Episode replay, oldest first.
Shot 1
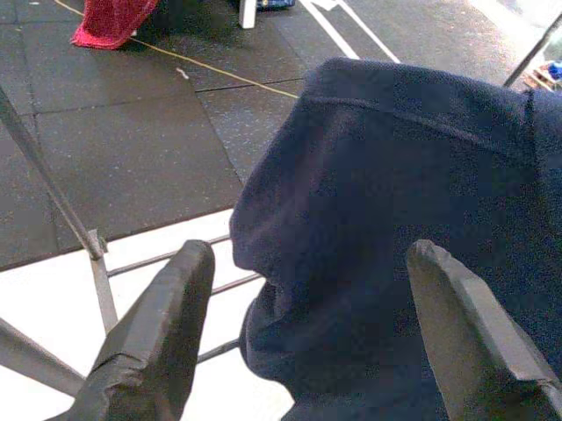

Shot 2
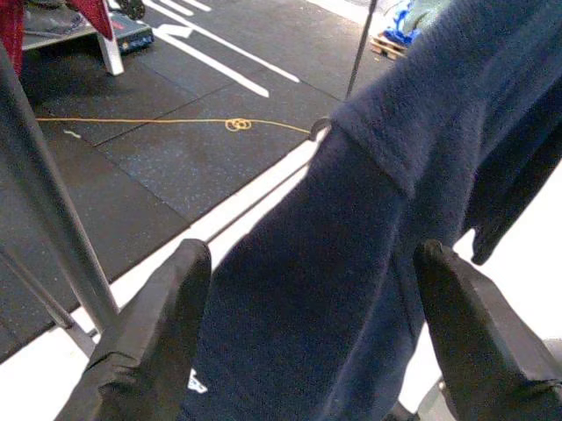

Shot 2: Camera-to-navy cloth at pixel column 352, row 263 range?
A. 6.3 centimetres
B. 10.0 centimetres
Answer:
B.
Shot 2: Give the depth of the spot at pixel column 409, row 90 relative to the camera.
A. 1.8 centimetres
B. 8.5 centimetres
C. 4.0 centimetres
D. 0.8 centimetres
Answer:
B.
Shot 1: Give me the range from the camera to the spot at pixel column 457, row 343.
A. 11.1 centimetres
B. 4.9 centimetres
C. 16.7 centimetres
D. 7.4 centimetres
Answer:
D.
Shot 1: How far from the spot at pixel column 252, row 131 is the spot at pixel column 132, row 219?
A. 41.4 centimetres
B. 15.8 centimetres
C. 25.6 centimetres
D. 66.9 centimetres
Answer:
A.
